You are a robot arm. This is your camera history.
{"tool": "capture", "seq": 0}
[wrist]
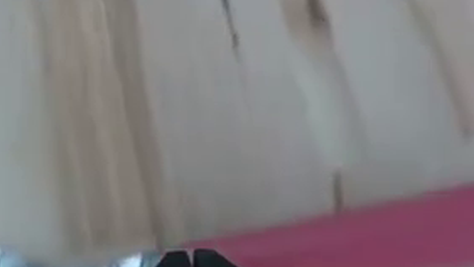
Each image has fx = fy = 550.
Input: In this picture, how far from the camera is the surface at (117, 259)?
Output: Approx. 12.4cm.
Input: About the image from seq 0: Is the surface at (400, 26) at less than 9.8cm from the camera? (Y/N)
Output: N.
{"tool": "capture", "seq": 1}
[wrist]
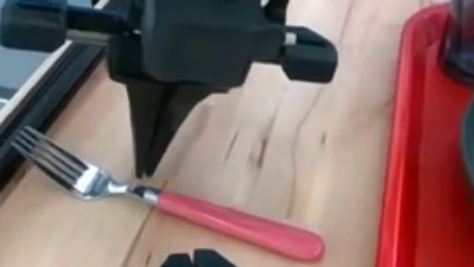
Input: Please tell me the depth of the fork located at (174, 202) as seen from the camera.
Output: Approx. 32.0cm.
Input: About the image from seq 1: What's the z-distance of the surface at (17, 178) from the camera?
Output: Approx. 33.3cm.
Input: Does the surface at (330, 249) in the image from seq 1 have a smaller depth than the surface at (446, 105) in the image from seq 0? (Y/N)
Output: N.
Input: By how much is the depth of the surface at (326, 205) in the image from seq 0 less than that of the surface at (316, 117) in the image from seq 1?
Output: 27.0cm.
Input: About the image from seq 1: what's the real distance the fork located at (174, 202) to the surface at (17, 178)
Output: Approx. 10.5cm.
